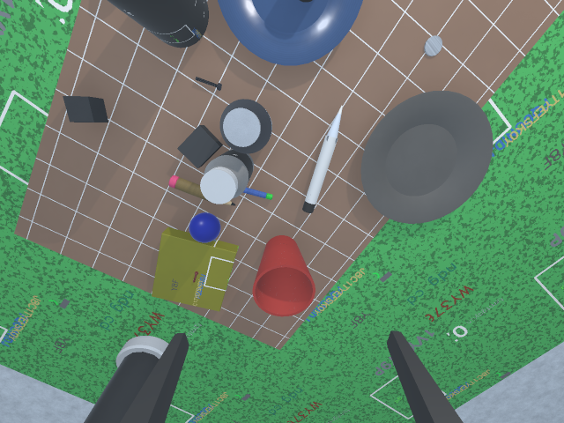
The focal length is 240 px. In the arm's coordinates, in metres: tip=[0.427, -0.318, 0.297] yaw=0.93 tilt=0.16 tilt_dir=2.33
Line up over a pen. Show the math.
Pen: at (258, 193)
Where the gripper would land: (278, 198)
Offset right in the picture ≈ -0.027 m
Offset up in the picture ≈ 0.009 m
Picture right, in the arm's axes = (cos(yaw), sin(yaw)) = (cos(0.93), sin(0.93)) = (0.598, 0.802)
Picture up, in the arm's axes = (-sin(yaw), cos(yaw)) = (-0.802, 0.598)
Move = offset right × picture right + offset up × picture up = -0.027 × (0.598, 0.802) + 0.009 × (-0.802, 0.598) = (-0.023, -0.016) m
Goal = tip + move = (0.427, -0.318) + (-0.023, -0.016) = (0.404, -0.334) m
Distance to move = √((-0.023)² + (-0.016)²) = 0.028 m
Lined up before the move (within 0.02 m)? 0.028 ≥ 0.02, so no
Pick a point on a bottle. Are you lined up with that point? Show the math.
Bottle: at (225, 178)
Where the gripper would land: (278, 198)
Offset right in the picture ≈ -0.047 m
Offset up in the picture ≈ 0.053 m
Picture right, in the arm's axes = (cos(yaw), sin(yaw)) = (cos(0.93), sin(0.93)) = (0.598, 0.802)
Picture up, in the arm's axes = (-sin(yaw), cos(yaw)) = (-0.802, 0.598)
Move = offset right × picture right + offset up × picture up = -0.047 × (0.598, 0.802) + 0.053 × (-0.802, 0.598) = (-0.071, -0.006) m
Goal = tip + move = (0.427, -0.318) + (-0.071, -0.006) = (0.356, -0.324) m
Distance to move = √((-0.071)² + (-0.006)²) = 0.071 m
Lined up (within 0.02 m)? 0.071 ≥ 0.02, so no
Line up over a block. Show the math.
Block: at (200, 146)
Where the gripper would land: (278, 198)
Offset right in the picture ≈ -0.091 m
Offset up in the picture ≈ 0.070 m
Picture right, in the arm's axes = (cos(yaw), sin(yaw)) = (cos(0.93), sin(0.93)) = (0.598, 0.802)
Picture up, in the arm's axes = (-sin(yaw), cos(yaw)) = (-0.802, 0.598)
Move = offset right × picture right + offset up × picture up = -0.091 × (0.598, 0.802) + 0.070 × (-0.802, 0.598) = (-0.111, -0.031) m
Goal = tip + move = (0.427, -0.318) + (-0.111, -0.031) = (0.316, -0.349) m
Distance to move = √((-0.111)² + (-0.031)²) = 0.115 m
Lined up before the move (within 0.02 m)? 0.115 ≥ 0.02, so no
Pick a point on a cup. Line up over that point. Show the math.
Cup: at (283, 282)
Where the gripper would land: (278, 198)
Offset right in the picture ≈ 0.003 m
Offset up in the picture ≈ -0.106 m
Picture right, in the arm's axes = (cos(yaw), sin(yaw)) = (cos(0.93), sin(0.93)) = (0.598, 0.802)
Picture up, in the arm's axes = (-sin(yaw), cos(yaw)) = (-0.802, 0.598)
Move = offset right × picture right + offset up × picture up = 0.003 × (0.598, 0.802) + (-0.106) × (-0.802, 0.598) = (0.087, -0.061) m
Goal = tip + move = (0.427, -0.318) + (0.087, -0.061) = (0.514, -0.379) m
Distance to move = √(0.087² + (-0.061)²) = 0.106 m
Lined up before the move (within 0.02 m)? 0.106 ≥ 0.02, so no
